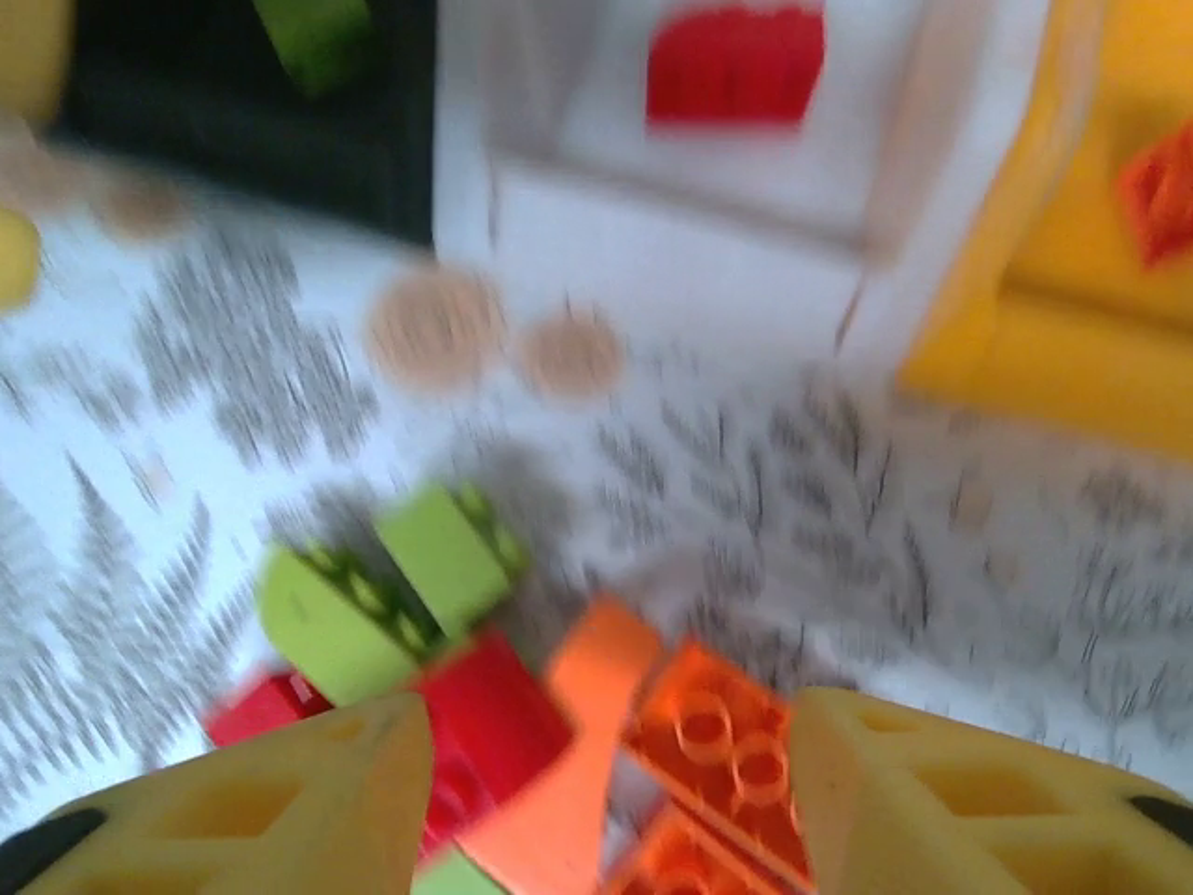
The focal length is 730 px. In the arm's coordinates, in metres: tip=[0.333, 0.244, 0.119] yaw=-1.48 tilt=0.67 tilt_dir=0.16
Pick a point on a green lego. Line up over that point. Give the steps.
Green lego: at (461, 560)
Spot straight below the gripper: (626, 679)
Gap right in the picture ≈ -0.039 m
Gap up in the picture ≈ 0.028 m
Picture right, in the arm's axes = (cos(yaw), sin(yaw)) = (cos(-1.48), sin(-1.48)) = (0.091, -0.996)
Picture up, in the arm's axes = (-sin(yaw), cos(yaw)) = (0.996, 0.091)
Move = gap right * picture right + gap up * picture up = -0.039 * (0.091, -0.996) + 0.028 * (0.996, 0.091) = (0.024, 0.041) m
Goal = tip + move = (0.333, 0.244) + (0.024, 0.041) = (0.357, 0.285) m
Distance to move = sqrt(0.024^2 + 0.041^2) = 0.048 m
Already lined up (within 0.02 m)? 0.048 >= 0.02, so no
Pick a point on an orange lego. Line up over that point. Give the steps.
Orange lego: at (1158, 181)
Spot straight below the gripper: (626, 679)
Gap right in the picture ≈ 0.152 m
Gap up in the picture ≈ 0.130 m
Picture right, in the arm's axes = (cos(yaw), sin(yaw)) = (cos(-1.48), sin(-1.48)) = (0.091, -0.996)
Picture up, in the arm's axes = (-sin(yaw), cos(yaw)) = (0.996, 0.091)
Move = gap right * picture right + gap up * picture up = 0.152 * (0.091, -0.996) + 0.130 * (0.996, 0.091) = (0.143, -0.140) m
Goal = tip + move = (0.333, 0.244) + (0.143, -0.140) = (0.476, 0.104) m
Distance to move = sqrt(0.143^2 + (-0.140)^2) = 0.200 m
Already lined up (within 0.02 m)? 0.200 >= 0.02, so no
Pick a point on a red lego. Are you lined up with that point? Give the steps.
Red lego: at (739, 66)
Spot straight below the gripper: (626, 679)
Gap right in the picture ≈ 0.036 m
Gap up in the picture ≈ 0.162 m
Picture right, in the arm's axes = (cos(yaw), sin(yaw)) = (cos(-1.48), sin(-1.48)) = (0.091, -0.996)
Picture up, in the arm's axes = (-sin(yaw), cos(yaw)) = (0.996, 0.091)
Move = gap right * picture right + gap up * picture up = 0.036 * (0.091, -0.996) + 0.162 * (0.996, 0.091) = (0.165, -0.021) m
Goal = tip + move = (0.333, 0.244) + (0.165, -0.021) = (0.498, 0.223) m
Distance to move = sqrt(0.165^2 + (-0.021)^2) = 0.166 m
Lined up (within 0.02 m)? 0.166 >= 0.02, so no
